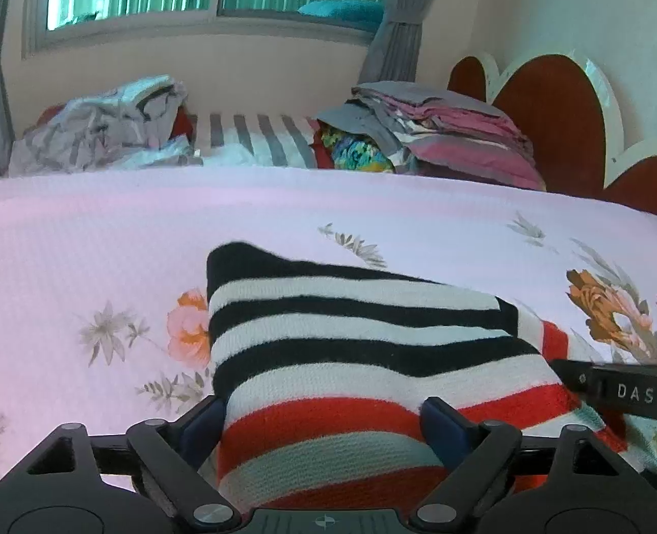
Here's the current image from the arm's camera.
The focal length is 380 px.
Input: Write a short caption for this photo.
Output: Gripper holding striped fabric over a bed
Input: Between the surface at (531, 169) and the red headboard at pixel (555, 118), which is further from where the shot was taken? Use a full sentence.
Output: Of the red headboard at pixel (555, 118) and the surface at (531, 169), the one with the larger depth is the red headboard at pixel (555, 118).
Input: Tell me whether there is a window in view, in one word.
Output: Yes
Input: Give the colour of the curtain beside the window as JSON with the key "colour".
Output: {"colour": "grey"}
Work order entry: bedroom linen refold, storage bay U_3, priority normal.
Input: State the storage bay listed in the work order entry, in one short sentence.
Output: The storage bay listed is U_3.
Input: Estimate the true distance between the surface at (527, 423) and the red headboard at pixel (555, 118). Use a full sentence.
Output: Measured in 3D, the distance from the surface at (527, 423) to the red headboard at pixel (555, 118) is 1303 mm.
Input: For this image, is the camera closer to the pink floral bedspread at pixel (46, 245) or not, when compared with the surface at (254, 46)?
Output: Yes
